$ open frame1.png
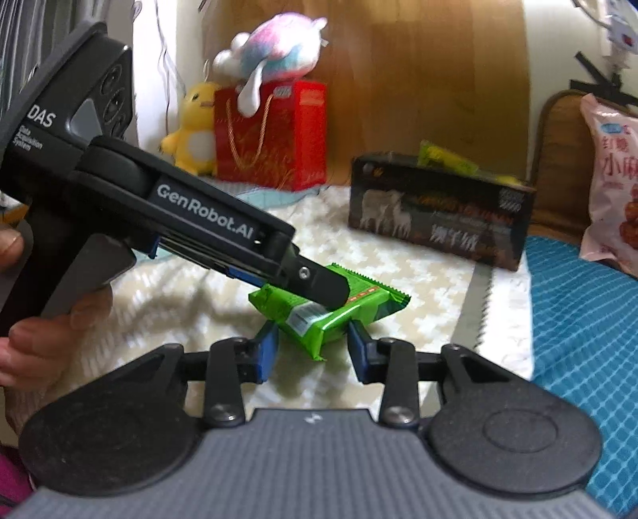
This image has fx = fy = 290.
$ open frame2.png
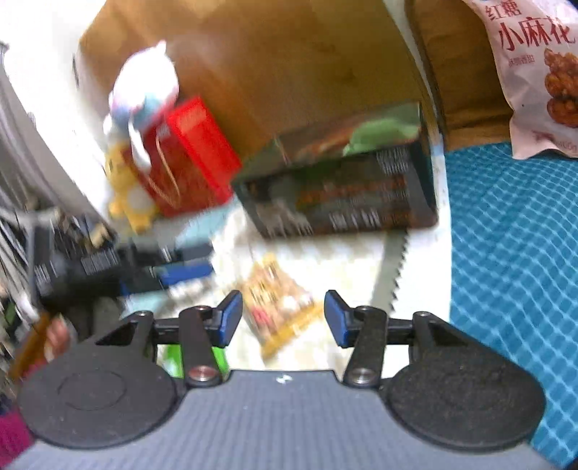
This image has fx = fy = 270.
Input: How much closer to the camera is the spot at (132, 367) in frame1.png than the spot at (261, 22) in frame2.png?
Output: 234mm
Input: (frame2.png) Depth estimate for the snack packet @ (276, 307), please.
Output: about 217mm
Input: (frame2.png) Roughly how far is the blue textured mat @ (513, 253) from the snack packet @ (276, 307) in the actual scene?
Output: about 194mm
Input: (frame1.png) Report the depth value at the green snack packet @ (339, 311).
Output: about 136mm
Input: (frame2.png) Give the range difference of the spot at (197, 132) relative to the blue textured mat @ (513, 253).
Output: about 302mm
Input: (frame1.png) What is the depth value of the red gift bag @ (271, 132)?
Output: about 483mm
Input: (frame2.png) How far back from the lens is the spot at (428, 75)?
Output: about 282mm
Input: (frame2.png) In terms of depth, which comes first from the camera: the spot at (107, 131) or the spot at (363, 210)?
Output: the spot at (363, 210)
